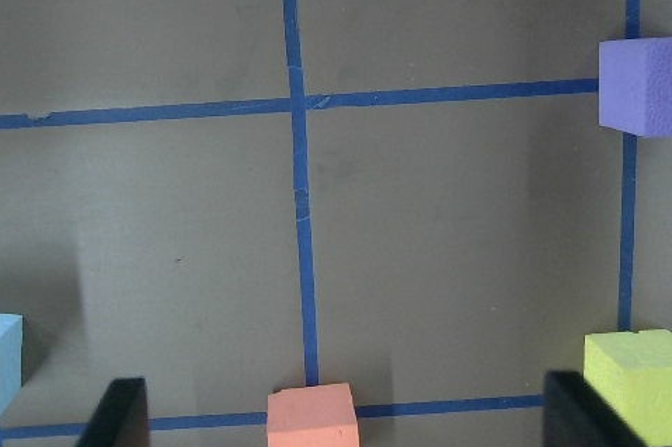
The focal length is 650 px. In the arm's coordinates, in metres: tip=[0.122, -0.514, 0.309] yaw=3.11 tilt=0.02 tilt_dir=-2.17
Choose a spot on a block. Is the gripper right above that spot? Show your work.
Block: pixel (310, 426)
Spot straight below the gripper: (306, 193)
Gap right in the image ≈ -0.002 m
Gap up in the image ≈ -0.154 m
Image right, in the arm's axes = (cos(yaw), sin(yaw)) = (cos(3.11), sin(3.11)) = (-1.000, 0.032)
Image up, in the arm's axes = (-sin(yaw), cos(yaw)) = (-0.032, -1.000)
Move = gap right × image right + gap up × image up = -0.002 × (-1.000, 0.032) + (-0.154) × (-0.032, -1.000) = (0.007, 0.154) m
Target = tip + move = (0.122, -0.514) + (0.007, 0.154) = (0.129, -0.360) m
Length of the move = √(0.007² + 0.154²) = 0.154 m
Lined up (within 0.02 m)? 0.154 ≥ 0.02, so no
